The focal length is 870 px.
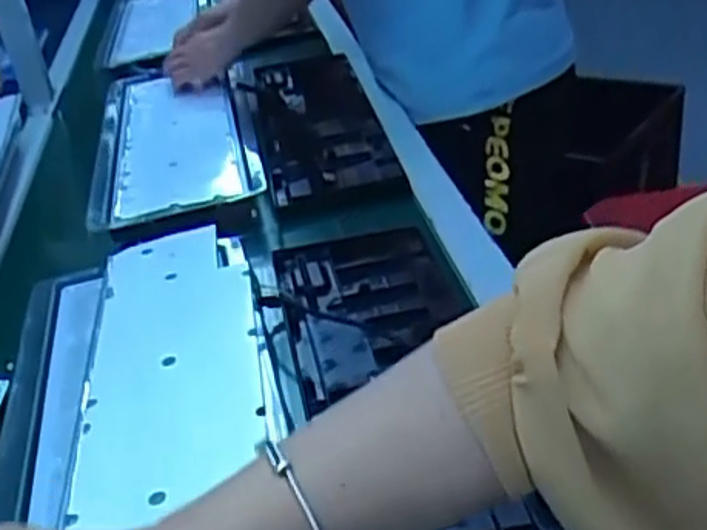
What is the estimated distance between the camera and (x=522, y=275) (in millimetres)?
354

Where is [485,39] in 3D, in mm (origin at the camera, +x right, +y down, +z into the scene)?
(144, -245, 950)

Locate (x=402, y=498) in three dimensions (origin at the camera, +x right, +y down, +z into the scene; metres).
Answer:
(0.020, 0.096, 0.359)

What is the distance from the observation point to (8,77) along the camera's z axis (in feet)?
4.04

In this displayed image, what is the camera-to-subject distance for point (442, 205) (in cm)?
74.7

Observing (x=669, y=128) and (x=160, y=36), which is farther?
(x=669, y=128)

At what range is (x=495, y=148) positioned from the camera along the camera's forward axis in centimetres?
98.9

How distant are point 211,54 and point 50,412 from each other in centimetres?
63.6

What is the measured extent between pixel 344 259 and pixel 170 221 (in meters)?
0.19

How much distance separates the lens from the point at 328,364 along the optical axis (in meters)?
0.62

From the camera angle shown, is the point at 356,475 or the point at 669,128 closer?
the point at 356,475

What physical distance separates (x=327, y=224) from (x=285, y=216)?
0.131 ft

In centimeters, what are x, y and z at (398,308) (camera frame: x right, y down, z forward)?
(3.4, 3.3, 65.5)

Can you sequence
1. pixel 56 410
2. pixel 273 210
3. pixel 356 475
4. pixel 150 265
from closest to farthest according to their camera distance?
1. pixel 356 475
2. pixel 56 410
3. pixel 150 265
4. pixel 273 210

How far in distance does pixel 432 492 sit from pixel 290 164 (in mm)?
608

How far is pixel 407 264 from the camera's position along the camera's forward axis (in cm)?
70.8

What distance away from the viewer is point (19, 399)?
0.62 metres

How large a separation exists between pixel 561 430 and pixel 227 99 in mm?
833

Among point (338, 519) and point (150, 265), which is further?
point (150, 265)

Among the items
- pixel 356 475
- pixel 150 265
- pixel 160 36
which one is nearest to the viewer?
pixel 356 475

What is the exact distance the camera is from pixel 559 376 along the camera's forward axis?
1.090ft

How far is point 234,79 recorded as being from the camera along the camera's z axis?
1.10 metres

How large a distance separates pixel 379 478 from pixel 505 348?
2.89 inches
